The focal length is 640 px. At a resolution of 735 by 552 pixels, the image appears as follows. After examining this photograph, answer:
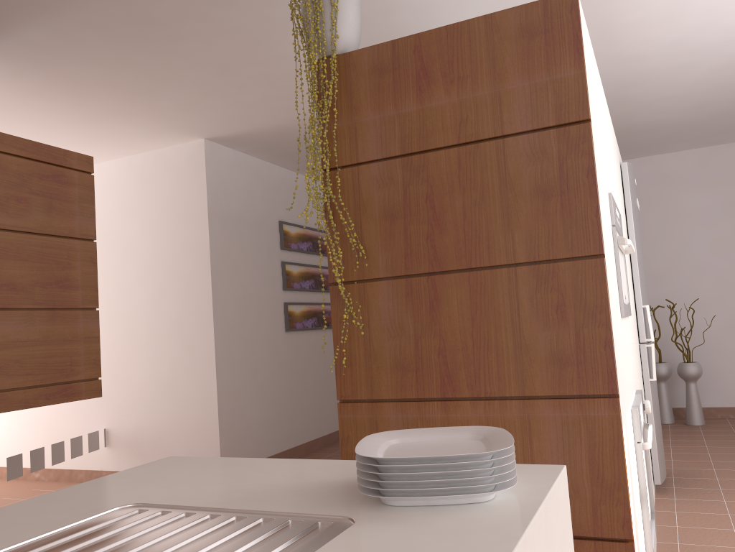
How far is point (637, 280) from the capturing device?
3639mm

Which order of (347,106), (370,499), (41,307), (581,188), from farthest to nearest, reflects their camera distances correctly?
(41,307) > (347,106) > (581,188) > (370,499)

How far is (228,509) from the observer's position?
909 mm

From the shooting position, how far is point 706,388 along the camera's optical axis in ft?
19.2

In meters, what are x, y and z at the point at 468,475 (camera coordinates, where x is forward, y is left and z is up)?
(0.85, -0.13, -0.26)

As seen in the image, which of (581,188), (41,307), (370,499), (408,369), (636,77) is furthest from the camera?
(636,77)

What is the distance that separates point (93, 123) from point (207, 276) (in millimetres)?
1251

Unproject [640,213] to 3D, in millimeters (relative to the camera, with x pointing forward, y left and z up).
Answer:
(6157, -2642, 601)

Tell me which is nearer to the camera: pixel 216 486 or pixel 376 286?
pixel 216 486

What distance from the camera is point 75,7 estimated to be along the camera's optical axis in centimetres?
273

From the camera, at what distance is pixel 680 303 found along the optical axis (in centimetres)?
598

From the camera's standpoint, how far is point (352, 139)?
2.19m

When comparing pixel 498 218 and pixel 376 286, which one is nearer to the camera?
pixel 498 218

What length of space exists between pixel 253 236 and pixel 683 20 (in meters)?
3.27

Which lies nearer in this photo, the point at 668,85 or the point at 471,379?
the point at 471,379

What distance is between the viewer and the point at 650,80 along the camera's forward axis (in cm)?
411

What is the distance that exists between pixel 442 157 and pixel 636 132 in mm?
3886

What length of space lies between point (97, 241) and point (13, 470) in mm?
1850

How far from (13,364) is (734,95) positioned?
478 centimetres

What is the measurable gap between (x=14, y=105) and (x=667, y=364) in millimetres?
5476

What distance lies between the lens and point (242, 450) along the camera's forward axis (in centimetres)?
468

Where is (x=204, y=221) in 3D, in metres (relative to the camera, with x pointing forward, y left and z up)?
(4.60, 1.17, 0.39)

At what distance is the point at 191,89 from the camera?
12.2 feet
